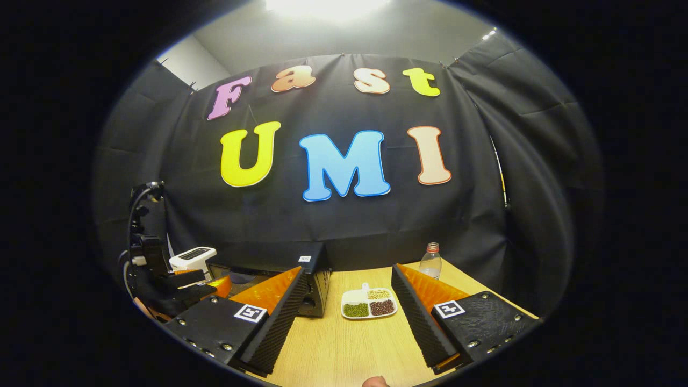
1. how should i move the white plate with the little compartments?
keep it level and move it slowly so nothing spills out.
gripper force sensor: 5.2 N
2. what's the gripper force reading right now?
the gripper force sensor reads 5.2 N.
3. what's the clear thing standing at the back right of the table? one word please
bottle
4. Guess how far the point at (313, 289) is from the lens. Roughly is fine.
35 centimeters
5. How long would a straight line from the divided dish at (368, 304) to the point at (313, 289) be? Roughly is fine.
19 centimeters
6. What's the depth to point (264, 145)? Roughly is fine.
66 centimeters
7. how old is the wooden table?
can't tell from the photo
